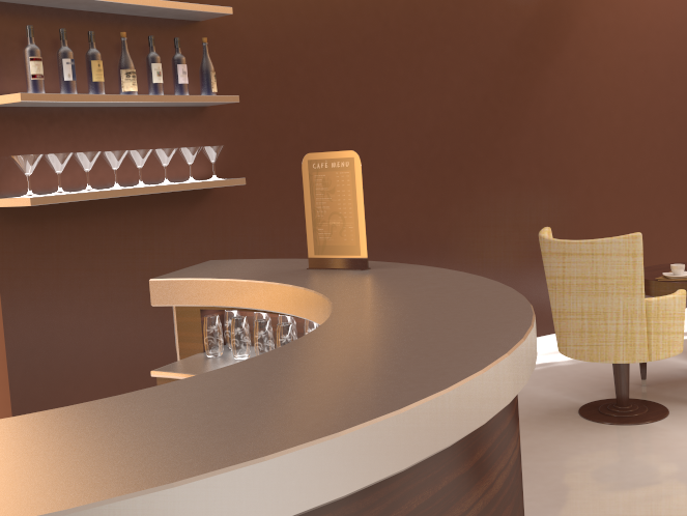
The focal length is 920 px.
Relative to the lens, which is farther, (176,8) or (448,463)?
(176,8)

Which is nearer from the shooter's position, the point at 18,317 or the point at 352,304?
the point at 352,304

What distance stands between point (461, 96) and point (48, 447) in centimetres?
498

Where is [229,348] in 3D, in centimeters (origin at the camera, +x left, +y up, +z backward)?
(41, -33, -336)

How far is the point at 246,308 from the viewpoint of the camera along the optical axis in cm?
316

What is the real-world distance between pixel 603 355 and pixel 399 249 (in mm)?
1633

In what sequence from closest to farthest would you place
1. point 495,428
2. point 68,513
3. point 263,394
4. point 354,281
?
point 68,513 → point 263,394 → point 495,428 → point 354,281

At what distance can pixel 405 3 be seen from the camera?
576cm

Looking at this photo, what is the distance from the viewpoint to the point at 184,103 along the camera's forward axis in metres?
4.49

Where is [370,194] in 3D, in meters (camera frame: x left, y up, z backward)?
(-0.17, 0.39, -5.67)

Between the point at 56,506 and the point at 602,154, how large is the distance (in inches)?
239

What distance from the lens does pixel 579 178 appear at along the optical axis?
21.7 ft

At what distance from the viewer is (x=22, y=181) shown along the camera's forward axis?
4.04 meters

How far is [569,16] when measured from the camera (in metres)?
6.47

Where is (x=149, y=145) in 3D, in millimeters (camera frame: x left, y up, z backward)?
(962, 560, -4597)

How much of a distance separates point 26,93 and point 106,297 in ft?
3.59

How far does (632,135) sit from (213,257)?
3.55 m

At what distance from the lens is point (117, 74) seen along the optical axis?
14.2 feet

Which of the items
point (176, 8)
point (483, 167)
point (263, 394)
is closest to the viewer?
point (263, 394)

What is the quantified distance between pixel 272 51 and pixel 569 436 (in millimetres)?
2632

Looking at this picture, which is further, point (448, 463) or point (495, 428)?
point (495, 428)

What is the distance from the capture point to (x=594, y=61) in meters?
6.60

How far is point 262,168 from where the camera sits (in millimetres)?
5144
